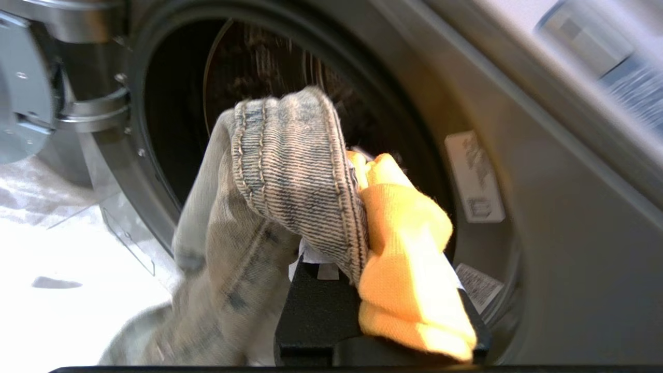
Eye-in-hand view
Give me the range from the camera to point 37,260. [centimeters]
Around 71.9 cm
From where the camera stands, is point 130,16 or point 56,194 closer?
Point 130,16
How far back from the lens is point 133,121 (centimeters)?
Around 45.8 cm
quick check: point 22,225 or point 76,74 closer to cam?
Point 76,74
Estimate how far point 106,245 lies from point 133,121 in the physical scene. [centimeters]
Around 47.5 cm
